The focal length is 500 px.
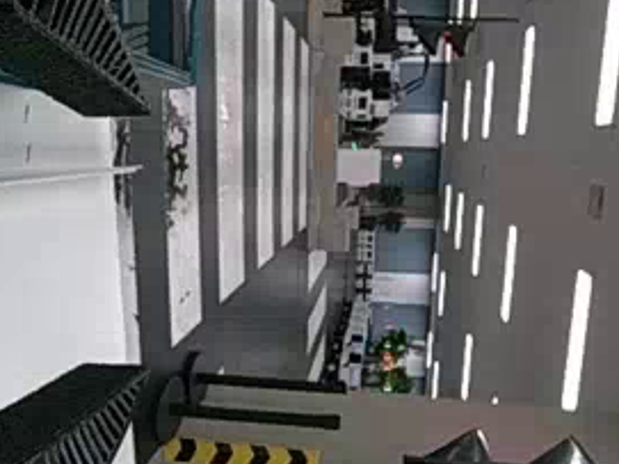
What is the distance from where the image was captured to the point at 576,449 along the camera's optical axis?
1.75 m

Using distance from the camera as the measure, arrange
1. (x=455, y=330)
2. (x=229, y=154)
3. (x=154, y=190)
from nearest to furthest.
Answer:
(x=154, y=190) < (x=229, y=154) < (x=455, y=330)

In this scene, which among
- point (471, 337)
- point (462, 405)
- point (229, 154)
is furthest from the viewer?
point (471, 337)

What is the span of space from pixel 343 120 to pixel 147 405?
298.47 inches

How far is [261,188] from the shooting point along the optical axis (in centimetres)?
414.7

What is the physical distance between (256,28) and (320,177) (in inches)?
132.87

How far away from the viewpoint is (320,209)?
7.01 meters

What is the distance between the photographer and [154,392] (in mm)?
2375

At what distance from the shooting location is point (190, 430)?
8.557ft

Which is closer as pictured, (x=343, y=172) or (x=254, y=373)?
(x=254, y=373)

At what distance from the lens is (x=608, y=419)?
2756mm

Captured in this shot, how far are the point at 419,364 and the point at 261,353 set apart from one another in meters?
9.32

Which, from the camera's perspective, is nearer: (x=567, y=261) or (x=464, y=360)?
(x=567, y=261)

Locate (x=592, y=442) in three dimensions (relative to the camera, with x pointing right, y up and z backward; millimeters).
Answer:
(1498, -1113, -2536)

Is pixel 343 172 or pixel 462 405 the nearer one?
pixel 462 405

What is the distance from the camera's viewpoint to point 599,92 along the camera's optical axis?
3737 mm

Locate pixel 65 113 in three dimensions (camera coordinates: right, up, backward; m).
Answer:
(-0.246, 0.120, -0.508)

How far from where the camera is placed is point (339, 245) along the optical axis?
6815 millimetres

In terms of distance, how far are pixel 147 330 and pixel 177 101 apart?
1119mm

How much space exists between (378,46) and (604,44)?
19.726 feet

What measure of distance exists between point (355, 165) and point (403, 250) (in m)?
5.16

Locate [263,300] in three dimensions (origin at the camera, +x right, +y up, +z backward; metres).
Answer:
(-0.404, -0.614, -4.440)

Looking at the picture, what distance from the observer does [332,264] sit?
32.198ft
